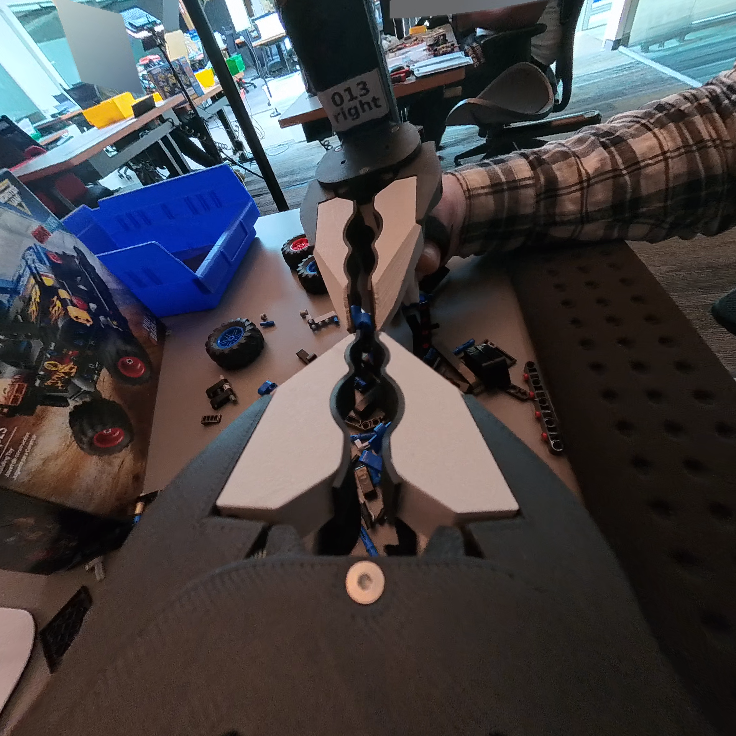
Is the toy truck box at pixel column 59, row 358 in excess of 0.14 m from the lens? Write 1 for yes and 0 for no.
1
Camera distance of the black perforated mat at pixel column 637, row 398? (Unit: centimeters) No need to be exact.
Its depth is about 18 cm.
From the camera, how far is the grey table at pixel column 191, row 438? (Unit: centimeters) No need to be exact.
Its depth is about 28 cm.
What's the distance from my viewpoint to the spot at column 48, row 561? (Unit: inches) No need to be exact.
9 in.
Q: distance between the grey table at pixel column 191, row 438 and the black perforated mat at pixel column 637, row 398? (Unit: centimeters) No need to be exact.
I'd say 34 cm.
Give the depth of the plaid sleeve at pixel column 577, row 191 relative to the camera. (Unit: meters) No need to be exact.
About 0.25 m from the camera.
